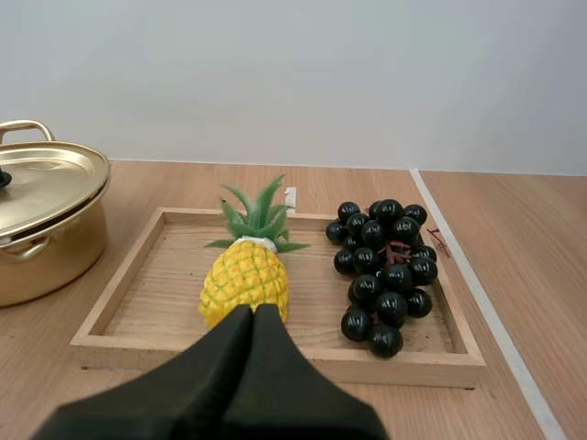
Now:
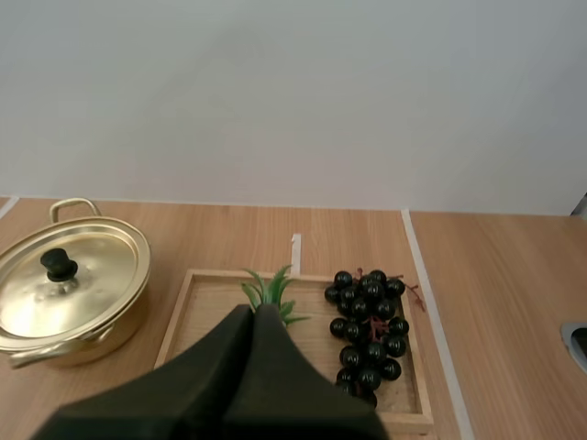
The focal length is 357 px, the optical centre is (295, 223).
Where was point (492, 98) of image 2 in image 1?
[510, 20]
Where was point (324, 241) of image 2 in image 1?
[323, 194]
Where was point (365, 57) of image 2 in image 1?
out of view
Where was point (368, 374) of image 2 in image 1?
[389, 299]
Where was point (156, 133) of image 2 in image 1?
[132, 66]
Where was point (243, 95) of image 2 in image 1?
[232, 16]
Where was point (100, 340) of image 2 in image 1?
[25, 257]
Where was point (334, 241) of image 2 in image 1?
[335, 194]
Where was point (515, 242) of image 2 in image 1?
[544, 197]
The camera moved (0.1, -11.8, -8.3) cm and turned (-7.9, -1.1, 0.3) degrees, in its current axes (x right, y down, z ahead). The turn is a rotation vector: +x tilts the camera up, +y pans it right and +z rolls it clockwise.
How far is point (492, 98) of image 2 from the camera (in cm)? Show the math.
Same point in image 1: (510, 20)
Lens distortion: small
Without the rotation = (510, 20) rotated by (7.9, 1.1, -0.3) degrees = (540, -56)
Shift in y = -56 − 98 = -154 px
Pixels from centre = -56 − 223 = -279 px
Depth = (focal length × move down − pixels from centre × move ahead) / shift = (357 × (-11.8) − (-279) × (-8.3)) / (-154) = (-4212.6 − 2315.7) / (-154) = -6528.3 / (-154) = 42.4 cm
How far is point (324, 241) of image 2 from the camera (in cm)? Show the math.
Same point in image 1: (323, 194)
Lens distortion: small
Without the rotation = (323, 194) rotated by (7.9, 1.1, -0.3) degrees = (330, 143)
Shift in y = 143 − 241 = -98 px
Pixels from centre = 143 − 223 = -80 px
Depth = (focal length × move down − pixels from centre × move ahead) / shift = (357 × (-11.8) − (-80) × (-8.3)) / (-98) = (-4212.6 − 664) / (-98) = -4876.6 / (-98) = 49.8 cm
